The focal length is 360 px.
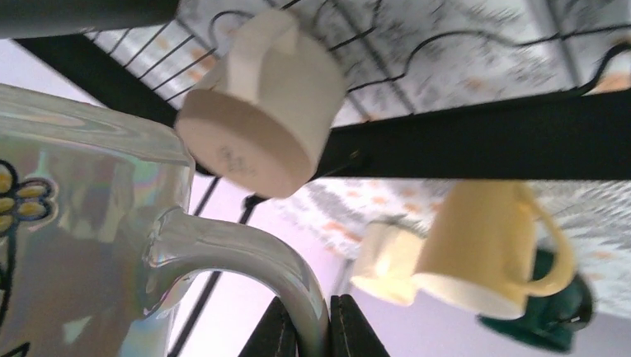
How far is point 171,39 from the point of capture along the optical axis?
29.7cm

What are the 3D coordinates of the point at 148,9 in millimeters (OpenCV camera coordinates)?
(-93, -94, 195)

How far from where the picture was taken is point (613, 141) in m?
0.16

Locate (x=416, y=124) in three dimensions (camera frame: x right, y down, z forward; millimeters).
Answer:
(67, -36, 238)

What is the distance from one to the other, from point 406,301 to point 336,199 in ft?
0.55

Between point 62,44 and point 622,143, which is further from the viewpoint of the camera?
point 62,44

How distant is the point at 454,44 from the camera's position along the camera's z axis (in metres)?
0.20

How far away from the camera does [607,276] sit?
1.222ft

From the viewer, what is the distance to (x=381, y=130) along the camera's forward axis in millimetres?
255

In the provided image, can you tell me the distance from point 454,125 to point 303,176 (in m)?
0.10

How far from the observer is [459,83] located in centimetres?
21.3

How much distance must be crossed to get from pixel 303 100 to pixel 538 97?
0.13 metres

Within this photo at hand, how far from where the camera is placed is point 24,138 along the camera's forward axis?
0.202 ft

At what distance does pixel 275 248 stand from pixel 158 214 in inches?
1.07

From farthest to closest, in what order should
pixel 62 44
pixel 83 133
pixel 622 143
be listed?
pixel 62 44 > pixel 622 143 > pixel 83 133

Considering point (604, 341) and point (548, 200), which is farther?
point (604, 341)

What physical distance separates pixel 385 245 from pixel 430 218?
2.65 inches

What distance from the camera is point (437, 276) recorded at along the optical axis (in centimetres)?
26.6

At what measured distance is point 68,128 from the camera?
0.07 metres

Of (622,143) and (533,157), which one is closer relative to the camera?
(622,143)

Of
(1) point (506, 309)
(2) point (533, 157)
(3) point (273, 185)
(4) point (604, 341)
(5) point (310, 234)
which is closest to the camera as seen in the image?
(2) point (533, 157)

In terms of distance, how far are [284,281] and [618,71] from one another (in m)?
0.20

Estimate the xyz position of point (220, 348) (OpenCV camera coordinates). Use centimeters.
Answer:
(-16.8, 30.0, 62.0)
